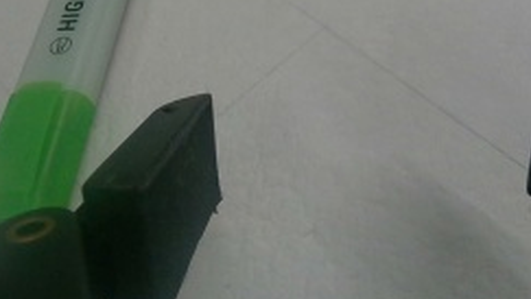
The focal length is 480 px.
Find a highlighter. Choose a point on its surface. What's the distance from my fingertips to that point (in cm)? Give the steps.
Where the fingertips would meet: at (368, 125), depth ≈ 11.2 cm
Highlighter: at (27, 175), depth ≈ 12.8 cm
Forward = object depth - fingertip depth = 12.8 - 11.2 = 1.6 cm
Right of the fingertips ≈ -9.1 cm
Down from the fingertips ≈ 1.5 cm
Straight-line distance = √(forward² + right² + down²) = √(1.6² + (-9.1)² + 1.5²) = 9.4 cm
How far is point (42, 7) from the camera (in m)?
0.182
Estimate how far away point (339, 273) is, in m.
0.125
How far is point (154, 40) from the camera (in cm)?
17.0
